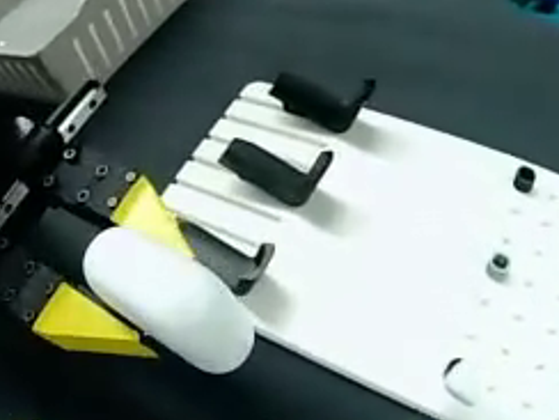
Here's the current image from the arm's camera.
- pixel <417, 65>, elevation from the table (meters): 0.000
